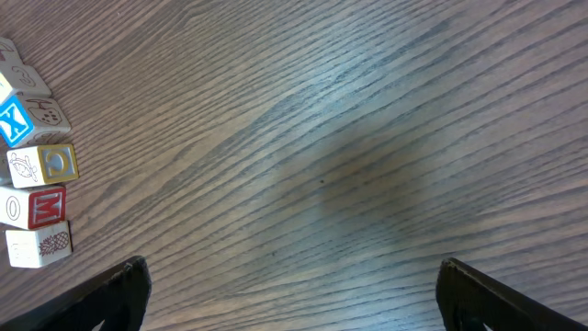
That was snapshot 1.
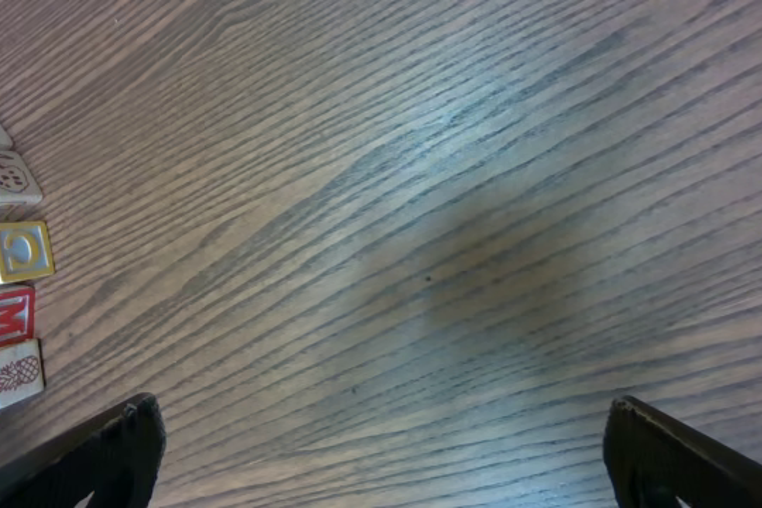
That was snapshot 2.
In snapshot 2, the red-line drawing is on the left.
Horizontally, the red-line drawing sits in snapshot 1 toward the left.
